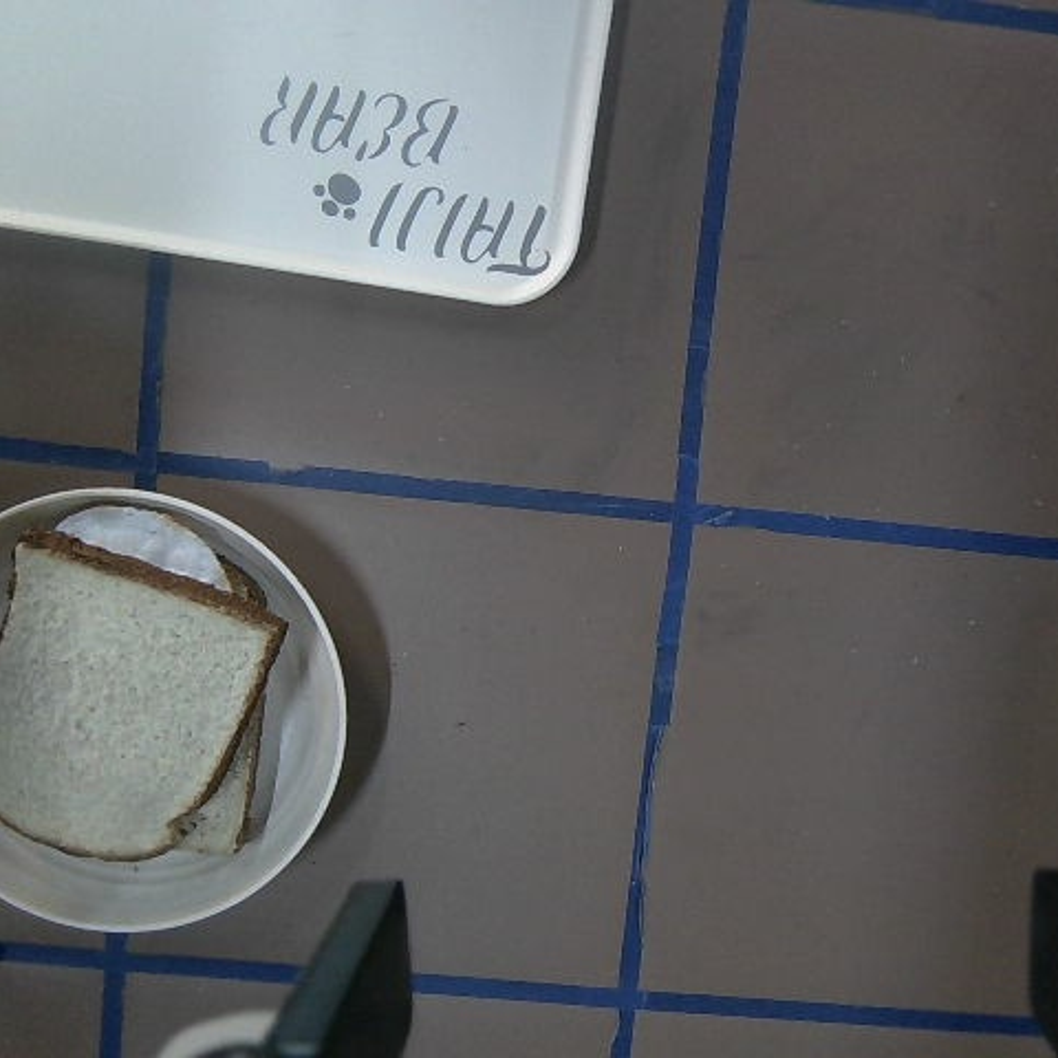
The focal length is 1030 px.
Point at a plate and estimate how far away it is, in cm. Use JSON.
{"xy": [179, 887], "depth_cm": 47.0}
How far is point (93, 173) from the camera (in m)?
0.44
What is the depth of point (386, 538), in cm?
46.7
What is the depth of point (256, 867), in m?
0.46
